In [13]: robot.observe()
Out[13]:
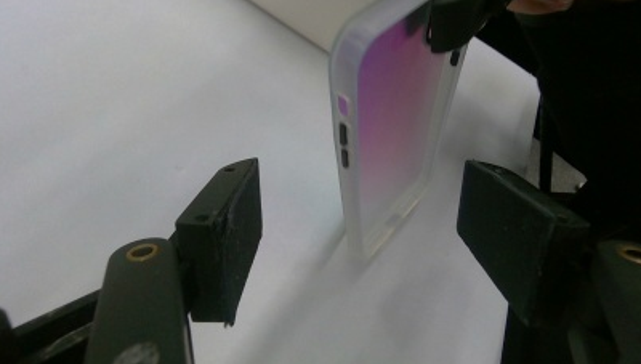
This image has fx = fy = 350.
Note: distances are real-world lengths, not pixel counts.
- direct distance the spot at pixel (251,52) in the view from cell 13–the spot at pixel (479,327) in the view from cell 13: 280 mm
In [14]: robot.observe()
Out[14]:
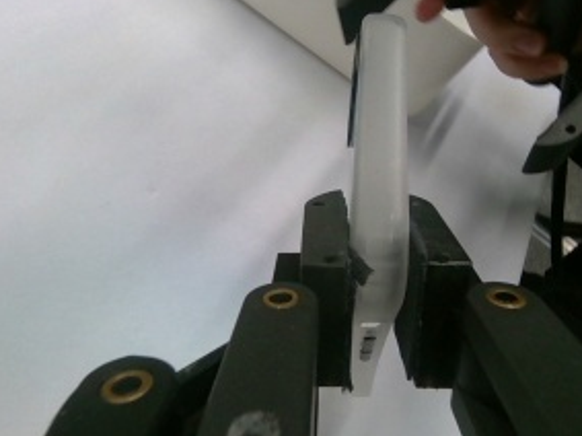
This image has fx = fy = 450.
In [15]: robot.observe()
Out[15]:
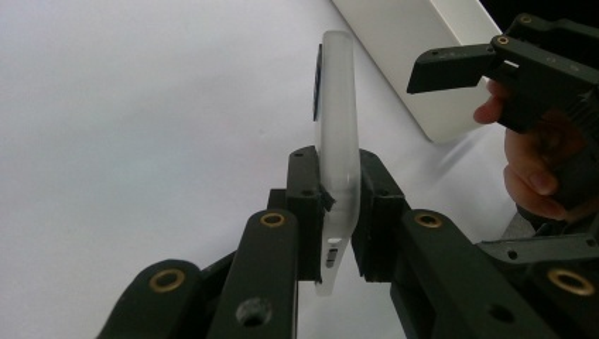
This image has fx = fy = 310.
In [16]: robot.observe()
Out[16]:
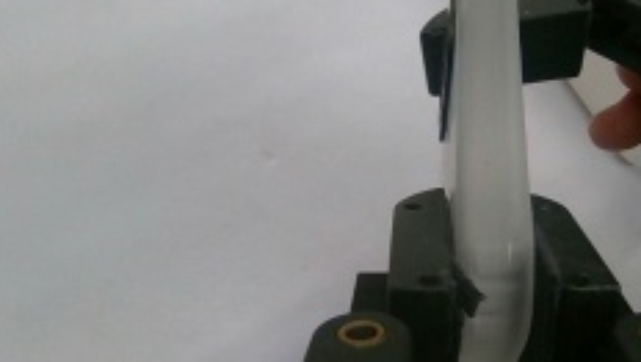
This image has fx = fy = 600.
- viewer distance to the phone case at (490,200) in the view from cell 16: 87 mm
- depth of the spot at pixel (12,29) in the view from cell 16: 248 mm
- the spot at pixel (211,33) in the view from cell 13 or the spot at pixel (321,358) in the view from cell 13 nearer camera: the spot at pixel (321,358) in the view from cell 13
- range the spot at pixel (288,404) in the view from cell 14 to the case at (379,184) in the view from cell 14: 52 mm
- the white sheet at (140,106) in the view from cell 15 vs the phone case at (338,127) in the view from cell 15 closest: the phone case
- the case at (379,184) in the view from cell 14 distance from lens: 91 mm
